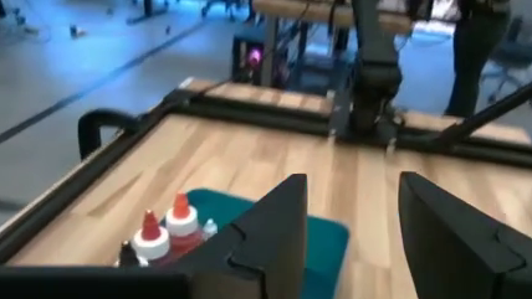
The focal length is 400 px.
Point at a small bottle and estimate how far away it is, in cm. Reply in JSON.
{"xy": [183, 225], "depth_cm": 35.7}
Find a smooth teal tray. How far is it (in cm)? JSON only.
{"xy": [219, 206], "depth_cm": 44.9}
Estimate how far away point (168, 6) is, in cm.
500.6
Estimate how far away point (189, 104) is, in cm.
77.4
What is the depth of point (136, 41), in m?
3.953
